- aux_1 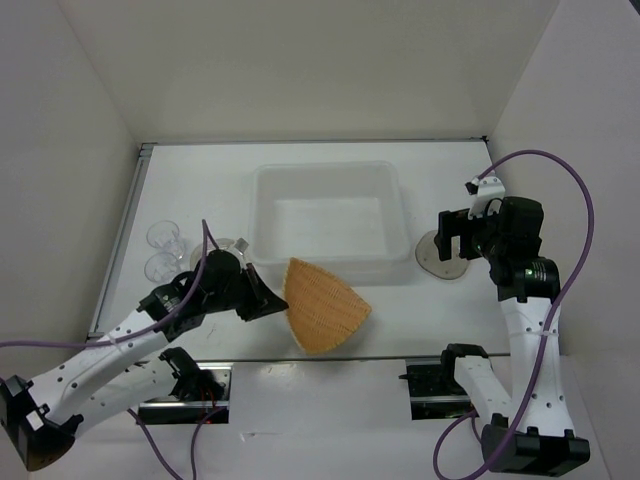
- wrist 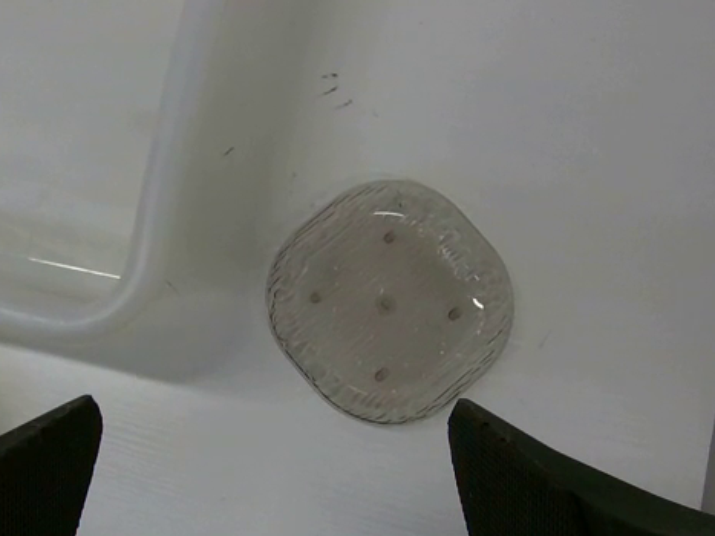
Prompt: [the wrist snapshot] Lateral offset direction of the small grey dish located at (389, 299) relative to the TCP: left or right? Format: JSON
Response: {"answer": "right"}

